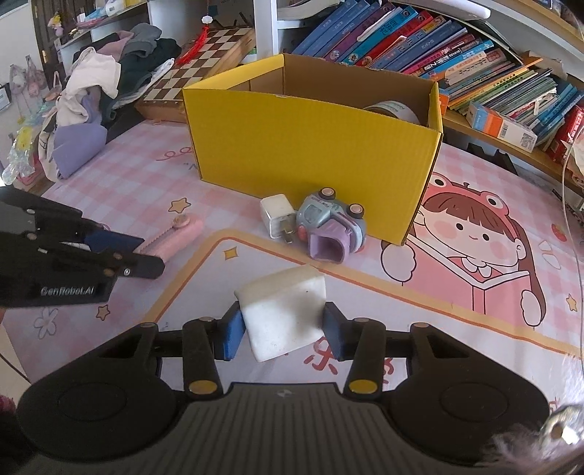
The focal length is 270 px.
**Answer false or true: the tape roll @ column 396, row 109 is to the right of the white block @ column 280, row 306.**
True.

**In a Cartesian frame with y pointing up over the image, would subtracting the y of the tape roll @ column 396, row 109 from the y of the white block @ column 280, row 306 give a positive or negative number?**
Negative.

**Were this image turned on its side clockwise, would the white block @ column 280, row 306 be shown above or below the tape roll @ column 396, row 109?**
Above.

